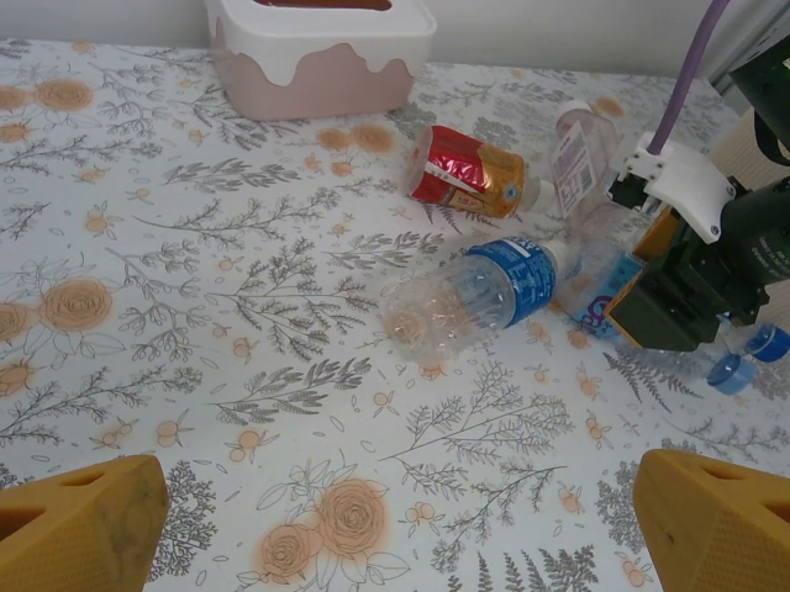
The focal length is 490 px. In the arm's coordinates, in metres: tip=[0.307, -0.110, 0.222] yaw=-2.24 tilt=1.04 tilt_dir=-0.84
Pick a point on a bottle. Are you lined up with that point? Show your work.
Bottle: at (453, 307)
Going straight down, the gripper lands at: (294, 564)
Gap right in the picture ≈ 0.093 m
Gap up in the picture ≈ 0.161 m
Picture right, in the arm's axes = (cos(yaw), sin(yaw)) = (cos(-2.24), sin(-2.24)) = (-0.620, -0.784)
Picture up, in the arm's axes = (-sin(yaw), cos(yaw)) = (0.784, -0.620)
Move = gap right × picture right + gap up × picture up = 0.093 × (-0.620, -0.784) + 0.161 × (0.784, -0.620) = (0.069, -0.173) m
Target = tip + move = (0.307, -0.110) + (0.069, -0.173) = (0.376, -0.283) m
Length of the move = √(0.069² + (-0.173)²) = 0.186 m
Lined up (within 0.02 m)? 0.186 ≥ 0.02, so no
